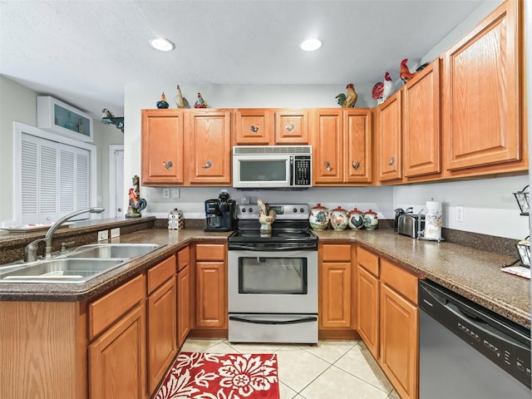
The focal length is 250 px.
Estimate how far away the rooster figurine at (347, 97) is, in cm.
257.4
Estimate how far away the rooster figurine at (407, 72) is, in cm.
202.0
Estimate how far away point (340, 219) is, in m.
2.580
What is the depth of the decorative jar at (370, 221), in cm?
260.4
